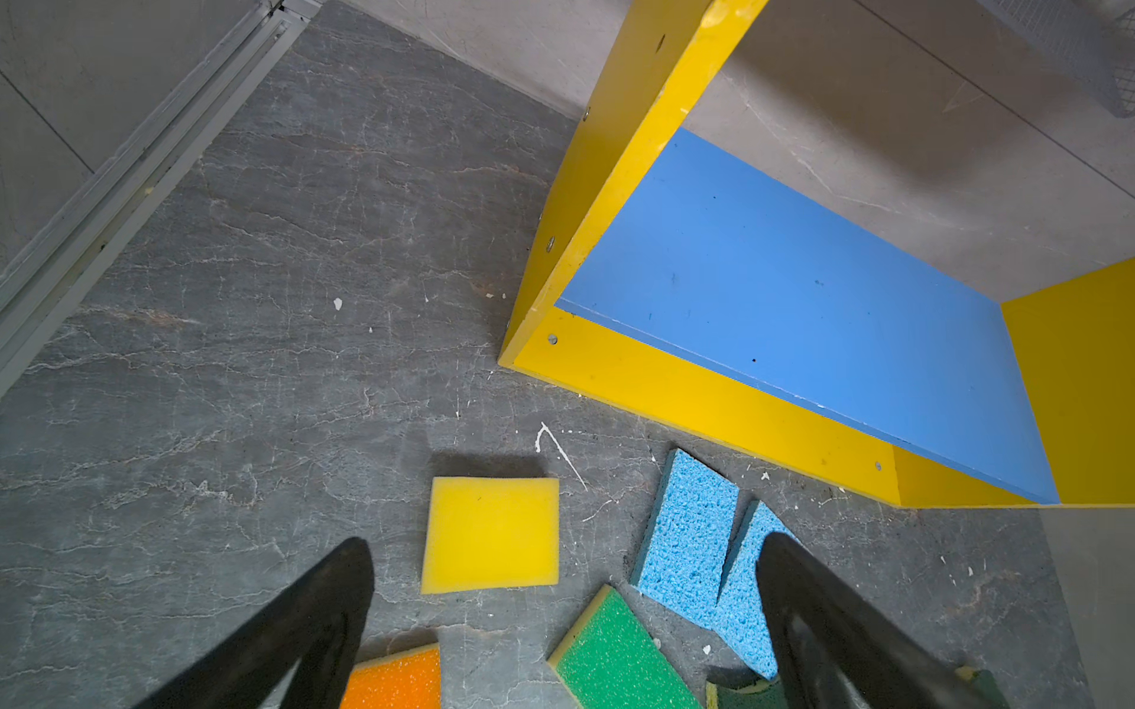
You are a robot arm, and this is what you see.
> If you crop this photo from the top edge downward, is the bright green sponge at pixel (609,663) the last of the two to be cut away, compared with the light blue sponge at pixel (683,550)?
yes
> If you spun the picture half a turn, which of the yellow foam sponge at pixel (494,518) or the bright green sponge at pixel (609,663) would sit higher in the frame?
the bright green sponge
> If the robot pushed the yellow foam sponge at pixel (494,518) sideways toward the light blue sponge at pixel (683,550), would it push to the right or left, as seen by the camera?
right
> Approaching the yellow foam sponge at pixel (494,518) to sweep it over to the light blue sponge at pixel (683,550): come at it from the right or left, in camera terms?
left
